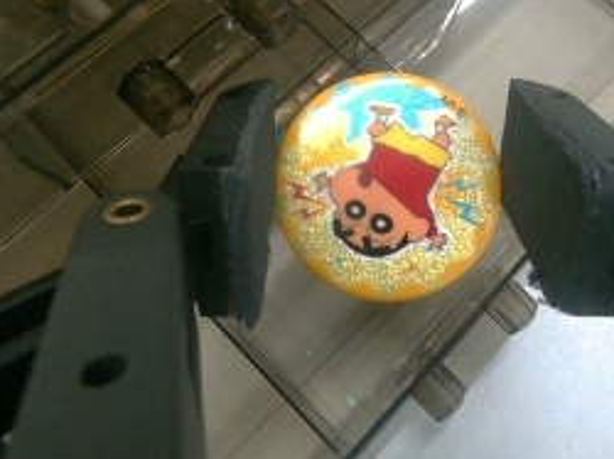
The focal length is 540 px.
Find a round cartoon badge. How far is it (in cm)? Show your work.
Location: (386, 168)
Edges: (389, 74), (389, 300)
Span in the image = 300 - 74 = 226 px
Physical span ≈ 3.9 cm
Depth = focal length · physical span / span in the image = 540 · 3.9 / 226 = 9.3 cm
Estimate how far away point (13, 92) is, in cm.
7.5
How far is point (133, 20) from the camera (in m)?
0.083
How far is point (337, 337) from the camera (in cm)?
13.2
